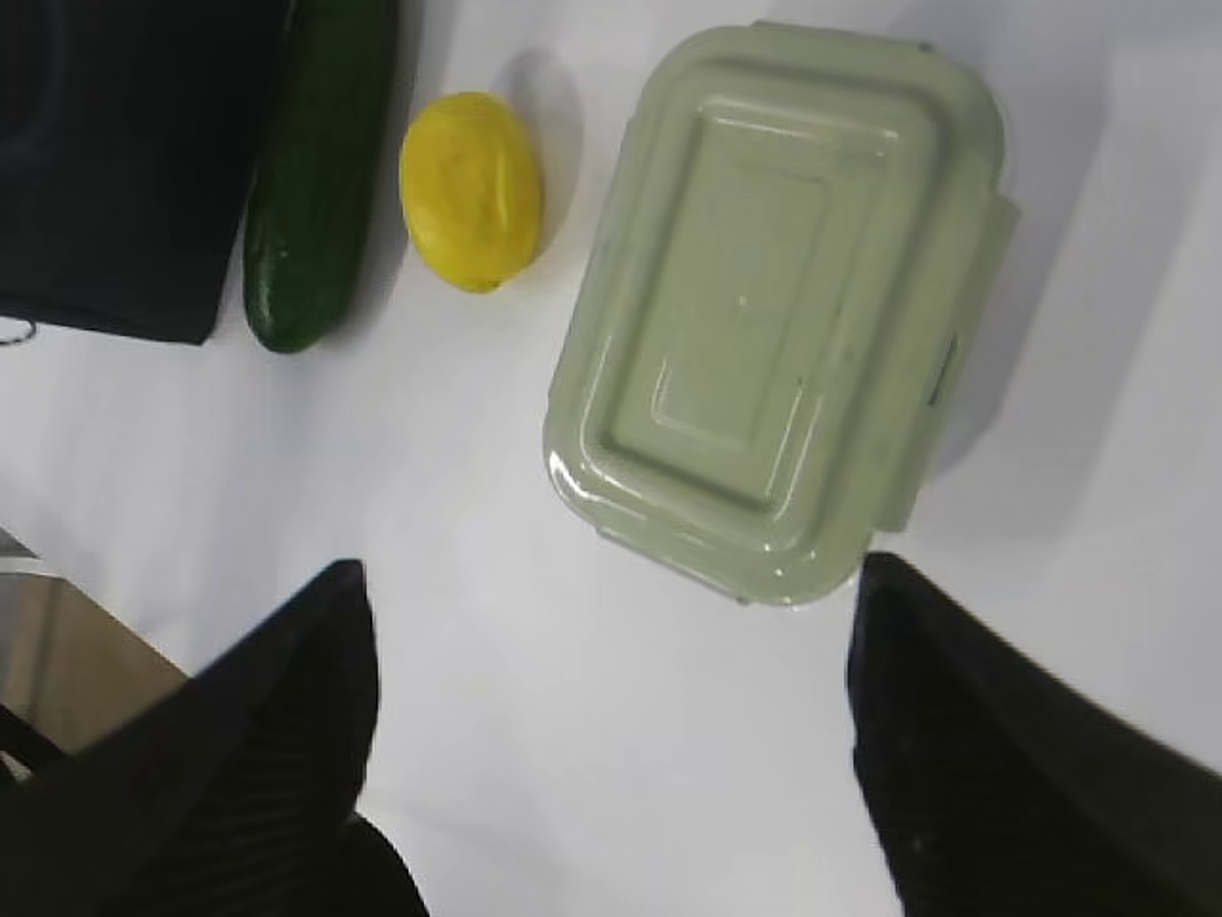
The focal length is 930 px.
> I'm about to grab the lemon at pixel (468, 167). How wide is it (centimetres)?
Something like 4.8cm.
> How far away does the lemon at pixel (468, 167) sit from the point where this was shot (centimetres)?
32.0cm.
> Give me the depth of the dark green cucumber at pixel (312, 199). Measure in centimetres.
Roughly 36.4cm.
